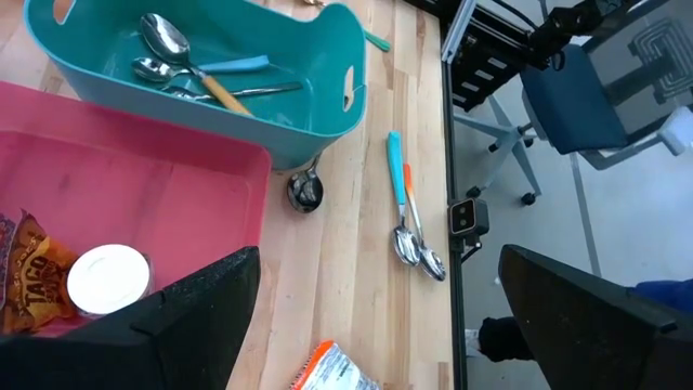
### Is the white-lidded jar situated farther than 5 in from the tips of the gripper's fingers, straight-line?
Yes.

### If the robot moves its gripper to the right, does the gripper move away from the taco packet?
Yes.

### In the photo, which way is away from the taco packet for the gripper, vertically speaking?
Up.

